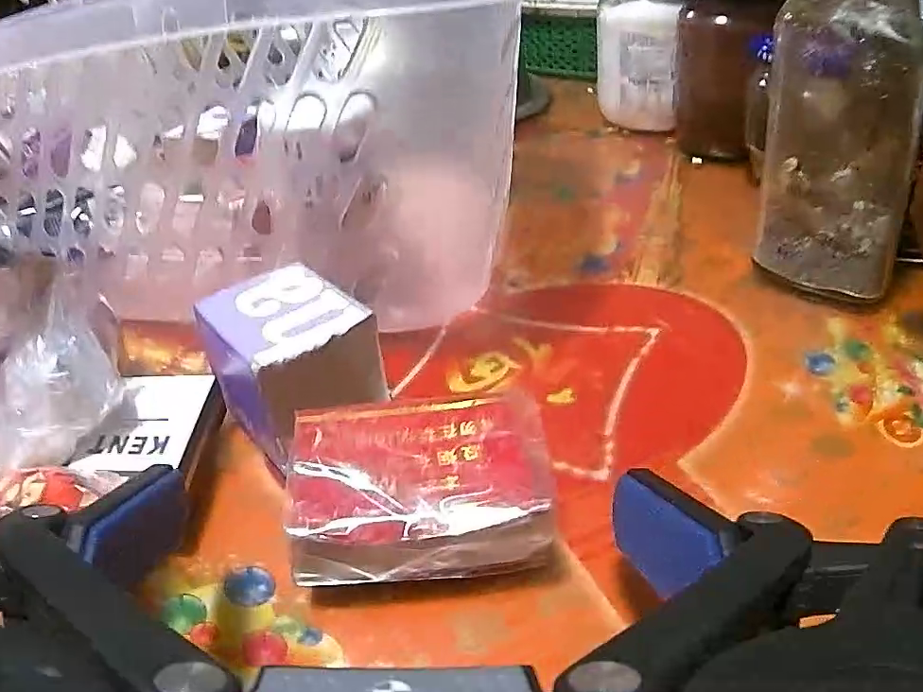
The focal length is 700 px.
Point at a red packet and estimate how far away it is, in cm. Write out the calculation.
Location: (423, 487)
Opposite edges: (289, 498), (552, 481)
Apparent span = √((552 - 289)² + (498 - 481)²) = 264 px
True span ≈ 6.0 cm
Distance from the camera = focal length × true span / apparent span = 700 × 6.0 / 264 = 15.9 cm
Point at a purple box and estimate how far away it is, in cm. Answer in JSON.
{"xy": [287, 342], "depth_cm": 18.7}
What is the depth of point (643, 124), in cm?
42.3
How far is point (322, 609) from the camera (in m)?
0.162
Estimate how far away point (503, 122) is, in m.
0.227
